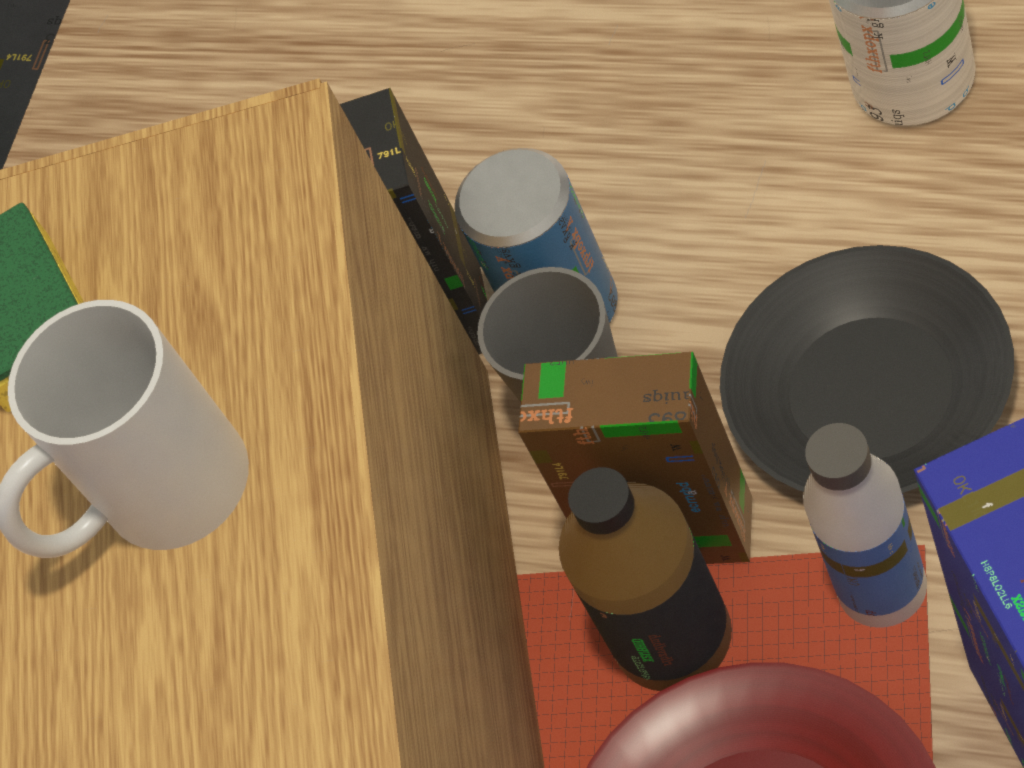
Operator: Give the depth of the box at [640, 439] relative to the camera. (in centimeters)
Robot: The depth is 118.1 cm.
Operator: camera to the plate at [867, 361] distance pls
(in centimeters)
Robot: It's about 133.3 cm away.
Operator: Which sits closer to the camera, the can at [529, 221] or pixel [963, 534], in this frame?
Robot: Pixel [963, 534] sits closer.
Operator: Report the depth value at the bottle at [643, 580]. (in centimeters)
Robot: 116.7 cm, roughly.
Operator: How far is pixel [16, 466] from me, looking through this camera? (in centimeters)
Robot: The camera is 99.2 cm from pixel [16, 466].
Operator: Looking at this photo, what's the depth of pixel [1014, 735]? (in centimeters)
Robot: Roughly 116.1 cm from the viewpoint.
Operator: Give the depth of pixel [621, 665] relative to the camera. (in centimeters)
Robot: Roughly 126.3 cm.
